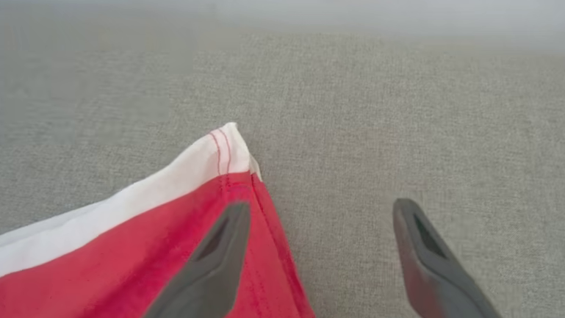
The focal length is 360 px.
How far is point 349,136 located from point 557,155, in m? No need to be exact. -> 0.15 m
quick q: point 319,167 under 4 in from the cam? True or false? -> false
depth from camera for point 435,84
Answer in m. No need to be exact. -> 0.27 m
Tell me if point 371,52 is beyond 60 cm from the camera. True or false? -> false
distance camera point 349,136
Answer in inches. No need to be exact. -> 10 in
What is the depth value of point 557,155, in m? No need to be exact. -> 0.23 m
